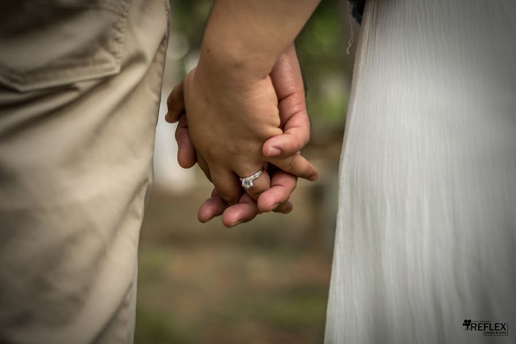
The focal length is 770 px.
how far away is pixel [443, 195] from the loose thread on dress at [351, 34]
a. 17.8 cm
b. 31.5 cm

a. 17.8 cm

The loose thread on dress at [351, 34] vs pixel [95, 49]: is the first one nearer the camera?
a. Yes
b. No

b. No

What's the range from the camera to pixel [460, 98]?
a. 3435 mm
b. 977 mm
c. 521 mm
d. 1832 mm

c. 521 mm

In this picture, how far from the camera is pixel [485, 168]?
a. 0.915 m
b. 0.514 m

b. 0.514 m

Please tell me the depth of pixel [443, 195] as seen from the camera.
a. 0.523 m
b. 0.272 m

a. 0.523 m

